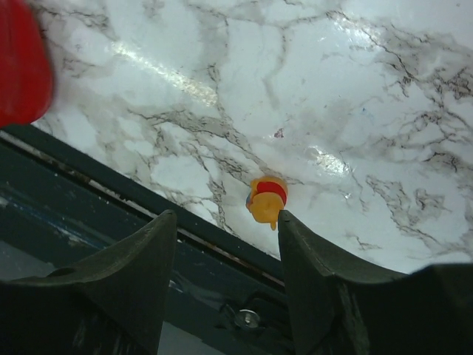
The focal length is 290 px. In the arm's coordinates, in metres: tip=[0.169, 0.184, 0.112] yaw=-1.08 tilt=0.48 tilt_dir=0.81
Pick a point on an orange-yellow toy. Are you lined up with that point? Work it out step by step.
Orange-yellow toy: at (267, 199)
Where the gripper would land: (250, 153)
Gap right in the image ≈ 0.017 m
Gap up in the image ≈ -0.021 m
Image right, in the arm's axes = (cos(yaw), sin(yaw)) = (cos(-1.08), sin(-1.08)) = (0.471, -0.882)
Image up, in the arm's axes = (-sin(yaw), cos(yaw)) = (0.882, 0.471)
Move = gap right · image right + gap up · image up = 0.017 · (0.471, -0.882) + (-0.021) · (0.882, 0.471) = (-0.011, -0.025) m
Goal = tip + move = (0.169, 0.184) + (-0.011, -0.025) = (0.158, 0.159) m
Length of the move = √((-0.011)² + (-0.025)²) = 0.027 m
Lined up (within 0.02 m)? 0.027 ≥ 0.02, so no
